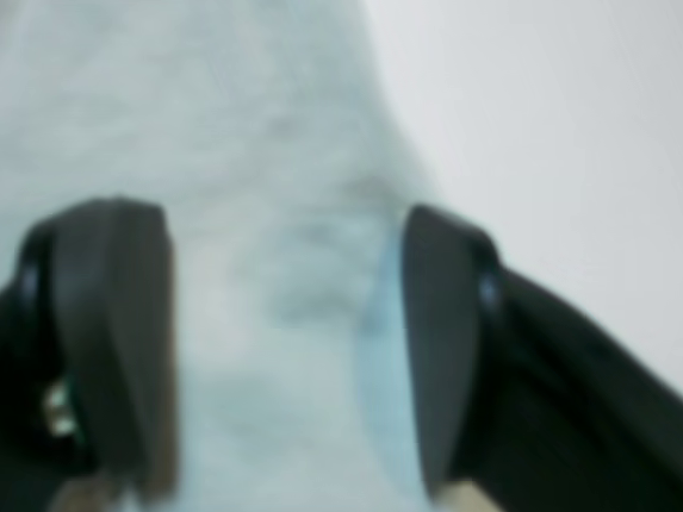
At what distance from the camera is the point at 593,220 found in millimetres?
136

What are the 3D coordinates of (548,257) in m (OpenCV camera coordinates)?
(0.041, 0.001, 0.135)

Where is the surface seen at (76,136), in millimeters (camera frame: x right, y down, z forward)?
(-50, -22, 120)

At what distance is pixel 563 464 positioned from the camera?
0.08m

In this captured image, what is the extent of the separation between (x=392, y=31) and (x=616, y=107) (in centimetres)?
4.7

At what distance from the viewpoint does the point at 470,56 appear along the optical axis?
134 mm

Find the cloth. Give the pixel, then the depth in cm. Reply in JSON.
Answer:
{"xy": [234, 50], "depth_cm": 12.1}

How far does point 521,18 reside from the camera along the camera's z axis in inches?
5.32

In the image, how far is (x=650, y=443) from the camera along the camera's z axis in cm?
6.4

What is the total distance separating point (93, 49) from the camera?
121mm

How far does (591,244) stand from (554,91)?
3.1cm

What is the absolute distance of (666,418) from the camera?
0.07 m

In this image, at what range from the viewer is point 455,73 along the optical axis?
0.437ft
